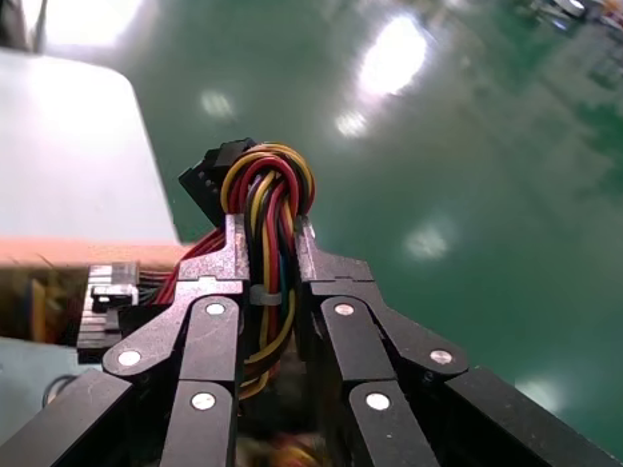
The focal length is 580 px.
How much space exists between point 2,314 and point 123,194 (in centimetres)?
49.0

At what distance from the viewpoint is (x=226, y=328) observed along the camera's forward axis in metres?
0.10

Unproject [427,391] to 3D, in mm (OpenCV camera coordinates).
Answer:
(19, 27, 103)

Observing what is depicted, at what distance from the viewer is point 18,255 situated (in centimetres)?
41.4

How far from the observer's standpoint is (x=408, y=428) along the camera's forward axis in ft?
0.28

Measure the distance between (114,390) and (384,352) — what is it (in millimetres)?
46

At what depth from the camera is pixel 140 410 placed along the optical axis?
0.09 m

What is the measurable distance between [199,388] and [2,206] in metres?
0.78

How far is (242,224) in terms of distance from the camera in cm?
15.0

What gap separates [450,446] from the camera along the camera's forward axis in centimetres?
10.0

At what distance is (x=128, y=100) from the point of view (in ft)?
3.39

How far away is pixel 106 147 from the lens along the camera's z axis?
92.5 cm

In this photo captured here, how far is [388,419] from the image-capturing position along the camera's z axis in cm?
8.7

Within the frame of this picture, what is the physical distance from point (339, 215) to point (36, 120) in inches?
60.03

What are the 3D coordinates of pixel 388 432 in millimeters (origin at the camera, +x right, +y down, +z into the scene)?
(11, 28, 85)

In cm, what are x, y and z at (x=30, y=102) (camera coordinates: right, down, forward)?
(-46.7, -21.9, 90.9)

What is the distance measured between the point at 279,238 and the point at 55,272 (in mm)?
329
